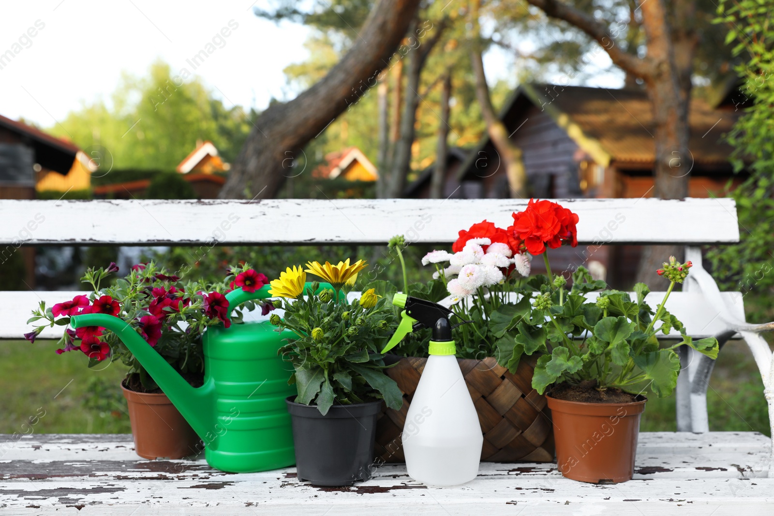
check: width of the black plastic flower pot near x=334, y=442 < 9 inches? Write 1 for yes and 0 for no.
1
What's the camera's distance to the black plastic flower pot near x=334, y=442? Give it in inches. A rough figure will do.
43
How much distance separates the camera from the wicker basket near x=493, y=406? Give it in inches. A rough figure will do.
46
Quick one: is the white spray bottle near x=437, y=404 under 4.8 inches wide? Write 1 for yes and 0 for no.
1
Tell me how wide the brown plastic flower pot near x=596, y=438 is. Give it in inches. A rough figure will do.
5
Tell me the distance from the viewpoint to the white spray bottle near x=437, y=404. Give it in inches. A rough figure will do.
43
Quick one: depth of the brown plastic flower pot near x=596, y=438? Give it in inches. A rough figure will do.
43
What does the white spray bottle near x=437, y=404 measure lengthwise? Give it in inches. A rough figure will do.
10
